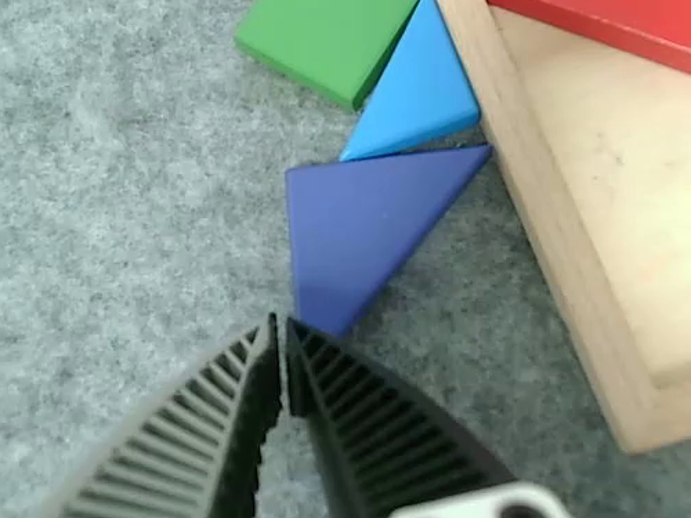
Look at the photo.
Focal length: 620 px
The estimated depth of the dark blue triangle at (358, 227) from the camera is 5.4 in.
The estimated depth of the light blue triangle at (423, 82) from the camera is 5.6 in.
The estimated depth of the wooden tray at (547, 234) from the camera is 5.2 in.
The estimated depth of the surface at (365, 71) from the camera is 5.7 in.
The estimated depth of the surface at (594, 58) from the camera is 5.7 in.
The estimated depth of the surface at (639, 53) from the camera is 5.6 in.
